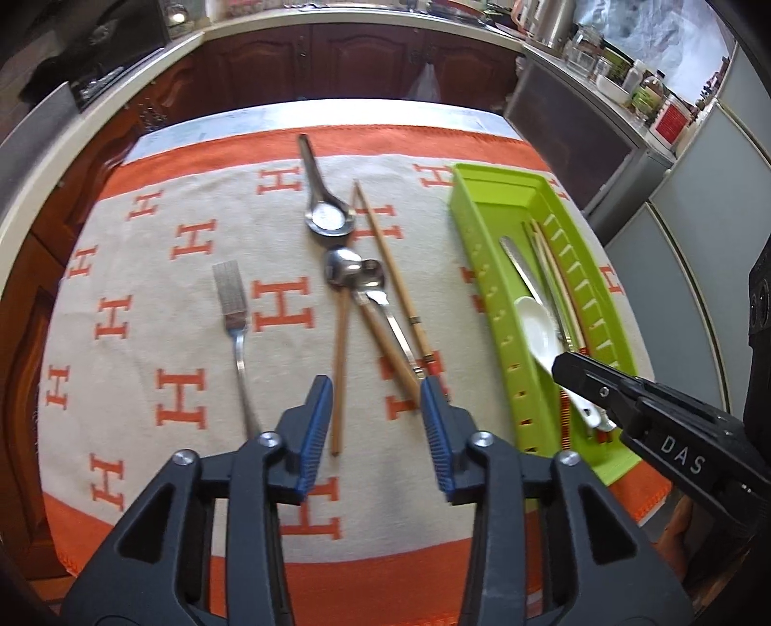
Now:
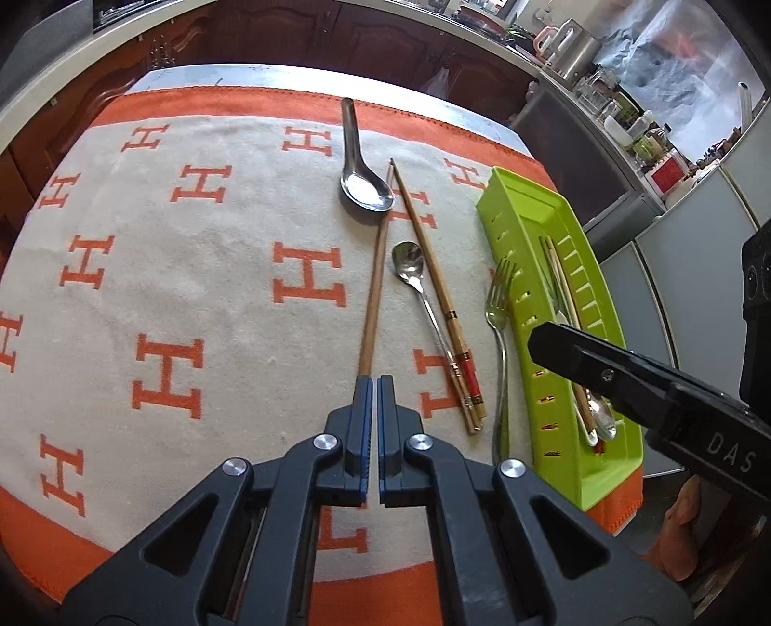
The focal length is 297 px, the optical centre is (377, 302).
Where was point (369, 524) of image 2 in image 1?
[341, 514]
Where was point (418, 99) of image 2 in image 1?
[388, 108]
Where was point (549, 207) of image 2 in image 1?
[529, 189]
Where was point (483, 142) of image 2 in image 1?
[459, 136]
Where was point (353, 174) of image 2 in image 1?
[319, 203]
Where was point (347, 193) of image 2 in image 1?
[310, 225]
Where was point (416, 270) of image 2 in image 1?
[378, 284]
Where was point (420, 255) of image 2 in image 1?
[381, 270]
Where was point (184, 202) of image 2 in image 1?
[181, 258]
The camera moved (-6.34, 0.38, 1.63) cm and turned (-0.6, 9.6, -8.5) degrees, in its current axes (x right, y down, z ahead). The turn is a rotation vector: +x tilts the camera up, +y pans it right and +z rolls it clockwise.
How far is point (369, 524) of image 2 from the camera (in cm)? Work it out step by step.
Match in image 1: (341, 514)
Lens distortion: too large to triangulate
Depth by eye ~ 13.2 cm
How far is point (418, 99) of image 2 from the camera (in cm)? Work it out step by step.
Match in image 1: (388, 108)
Lens distortion: too large to triangulate
Depth by eye ~ 37.5 cm
